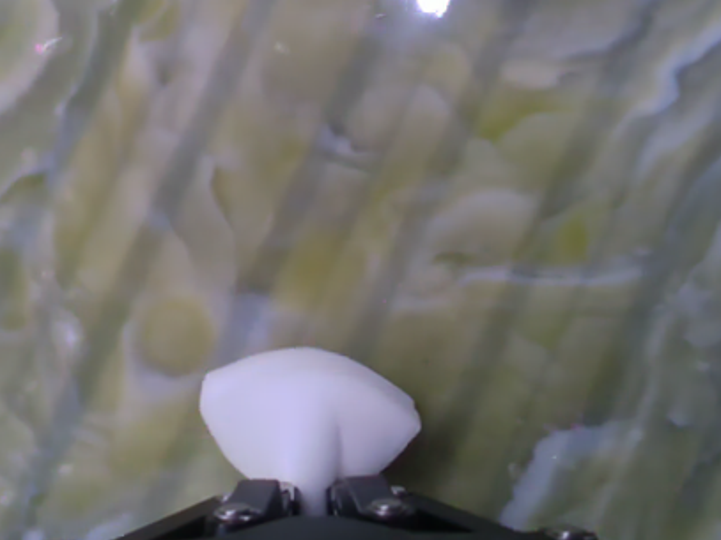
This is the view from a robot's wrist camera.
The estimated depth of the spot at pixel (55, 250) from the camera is 26.5 centimeters.
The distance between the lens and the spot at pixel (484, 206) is 27.2 centimeters.
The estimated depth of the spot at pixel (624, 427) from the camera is 27.0 centimeters.
